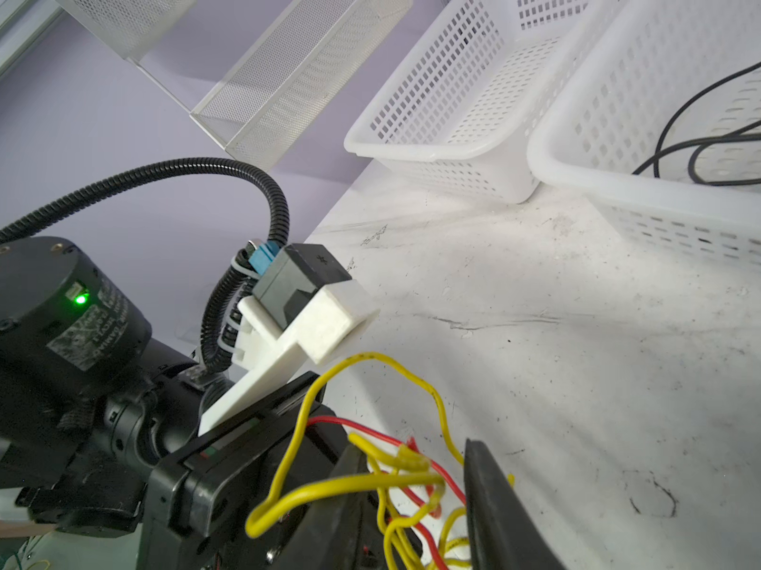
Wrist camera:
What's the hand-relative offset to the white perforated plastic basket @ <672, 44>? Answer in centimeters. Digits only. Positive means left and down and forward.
-19.0, -12.3, +21.1

